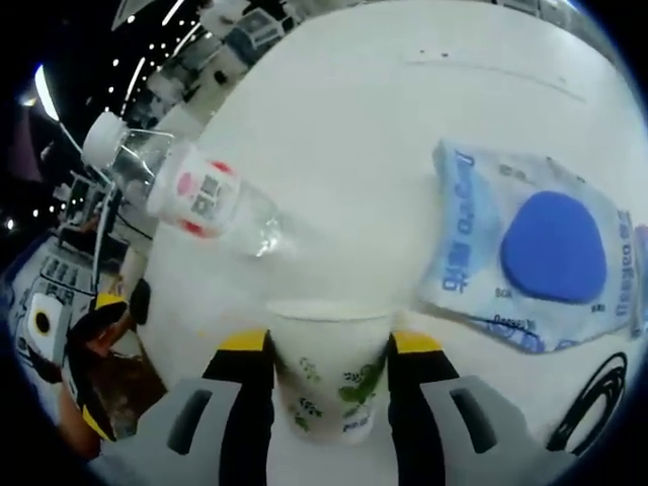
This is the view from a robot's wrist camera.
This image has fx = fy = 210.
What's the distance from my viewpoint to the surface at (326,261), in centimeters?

About 16.4cm.

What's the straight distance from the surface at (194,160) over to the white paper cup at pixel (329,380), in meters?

About 0.138m.

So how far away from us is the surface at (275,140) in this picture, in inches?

About 9.8in.

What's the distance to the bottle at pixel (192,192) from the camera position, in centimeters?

About 10.8cm.

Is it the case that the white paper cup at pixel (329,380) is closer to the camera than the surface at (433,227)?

Yes.

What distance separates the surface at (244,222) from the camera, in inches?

About 5.8in.

